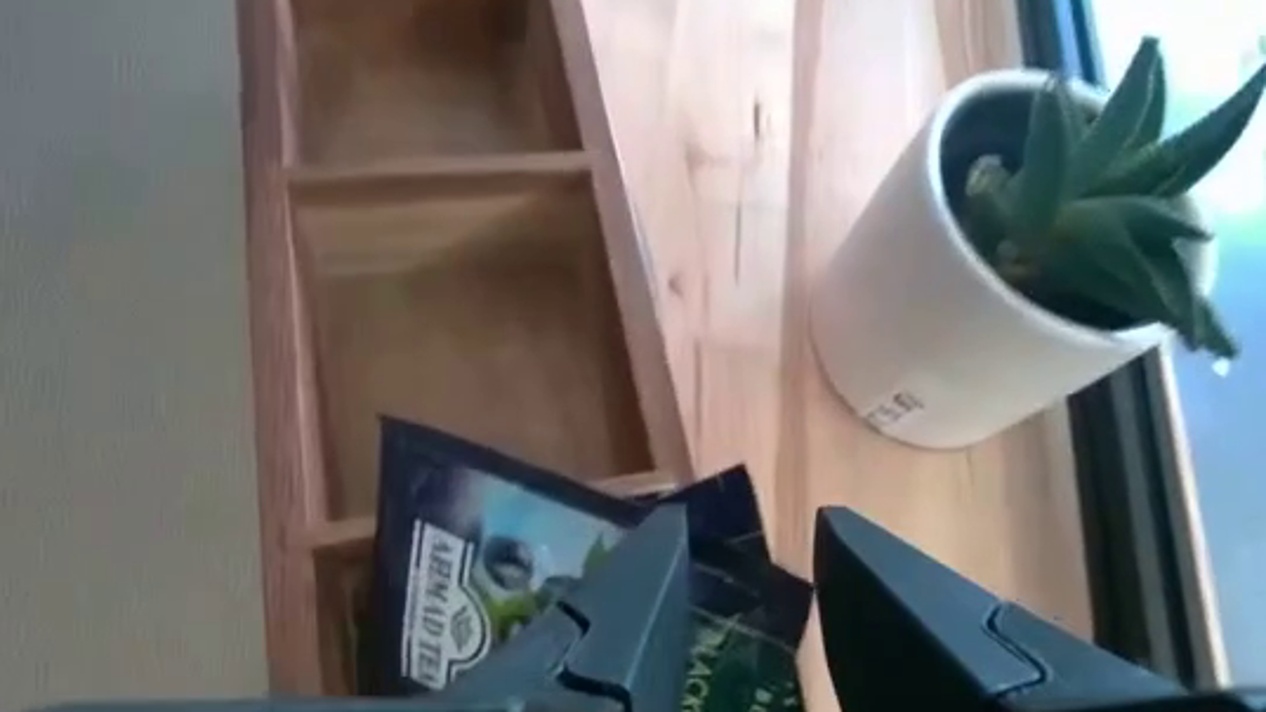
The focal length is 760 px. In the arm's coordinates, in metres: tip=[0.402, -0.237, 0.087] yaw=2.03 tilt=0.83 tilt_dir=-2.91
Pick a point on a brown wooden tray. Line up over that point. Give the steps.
Brown wooden tray: at (432, 239)
Going straight down, the gripper lands at: (647, 629)
Error right in the picture ≈ -0.062 m
Error up in the picture ≈ 0.090 m
Picture right, in the arm's axes = (cos(yaw), sin(yaw)) = (cos(2.03), sin(2.03)) = (-0.443, 0.896)
Picture up, in the arm's axes = (-sin(yaw), cos(yaw)) = (-0.896, -0.443)
Move = error right × picture right + error up × picture up = -0.062 × (-0.443, 0.896) + 0.090 × (-0.896, -0.443) = (-0.053, -0.095) m
New position = tip + move = (0.402, -0.237) + (-0.053, -0.095) = (0.349, -0.332) m
Distance to move = √((-0.053)² + (-0.095)²) = 0.109 m
Lined up before moving (within 0.02 m)? 0.109 ≥ 0.02, so no
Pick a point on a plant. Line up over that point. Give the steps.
Plant: at (996, 239)
Going straight down, the gripper lands at: (647, 629)
Error right in the picture ≈ 0.063 m
Error up in the picture ≈ 0.075 m
Picture right, in the arm's axes = (cos(yaw), sin(yaw)) = (cos(2.03), sin(2.03)) = (-0.443, 0.896)
Picture up, in the arm's axes = (-sin(yaw), cos(yaw)) = (-0.896, -0.443)
Move = error right × picture right + error up × picture up = 0.063 × (-0.443, 0.896) + 0.075 × (-0.896, -0.443) = (-0.095, 0.023) m
New position = tip + move = (0.402, -0.237) + (-0.095, 0.023) = (0.307, -0.214) m
Distance to move = √((-0.095)² + 0.023²) = 0.098 m
Lined up before moving (within 0.02 m)? 0.098 ≥ 0.02, so no
